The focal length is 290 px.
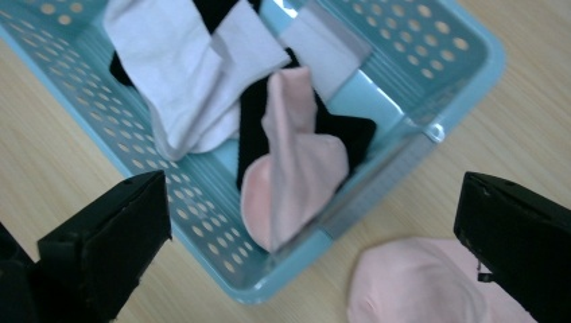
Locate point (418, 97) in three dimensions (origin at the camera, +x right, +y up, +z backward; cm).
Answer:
(11.0, 5.3, -23.9)

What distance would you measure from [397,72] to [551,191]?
154 mm

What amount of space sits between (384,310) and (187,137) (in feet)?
0.70

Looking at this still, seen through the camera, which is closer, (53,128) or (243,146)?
(243,146)

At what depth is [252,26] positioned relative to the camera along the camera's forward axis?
0.779 ft

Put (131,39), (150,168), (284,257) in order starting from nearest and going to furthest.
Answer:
1. (284,257)
2. (150,168)
3. (131,39)

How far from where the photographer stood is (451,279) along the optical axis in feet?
0.77

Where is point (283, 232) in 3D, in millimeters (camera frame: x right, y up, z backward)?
(0, -42, -176)

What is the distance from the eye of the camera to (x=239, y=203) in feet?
0.82

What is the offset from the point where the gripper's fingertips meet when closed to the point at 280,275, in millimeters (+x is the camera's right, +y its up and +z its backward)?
(-11, -56, -53)

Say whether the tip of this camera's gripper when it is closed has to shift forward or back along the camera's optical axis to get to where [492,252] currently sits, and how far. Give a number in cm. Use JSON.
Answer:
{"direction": "back", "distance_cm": 3.6}

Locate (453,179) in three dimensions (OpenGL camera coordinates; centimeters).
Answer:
(13.8, -1.4, -23.8)

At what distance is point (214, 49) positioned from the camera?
0.23m

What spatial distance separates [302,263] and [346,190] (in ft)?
0.20

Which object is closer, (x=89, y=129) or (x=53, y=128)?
(x=89, y=129)

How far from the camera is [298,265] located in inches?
6.49

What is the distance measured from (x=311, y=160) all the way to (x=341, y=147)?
3.4cm

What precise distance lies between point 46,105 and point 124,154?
0.16m

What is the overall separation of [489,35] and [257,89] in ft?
0.50

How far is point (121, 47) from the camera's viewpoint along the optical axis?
25.7 centimetres

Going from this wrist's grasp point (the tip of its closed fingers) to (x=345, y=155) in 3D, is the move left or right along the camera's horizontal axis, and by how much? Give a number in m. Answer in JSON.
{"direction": "right", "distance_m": 0.034}

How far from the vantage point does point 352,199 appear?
16.5cm

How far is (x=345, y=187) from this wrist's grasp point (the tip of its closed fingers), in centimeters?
9.2

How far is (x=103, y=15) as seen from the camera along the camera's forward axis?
26.8 centimetres

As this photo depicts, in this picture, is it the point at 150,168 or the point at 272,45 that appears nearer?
the point at 150,168

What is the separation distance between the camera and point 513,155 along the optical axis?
0.769ft

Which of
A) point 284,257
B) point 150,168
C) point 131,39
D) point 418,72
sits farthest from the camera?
point 131,39
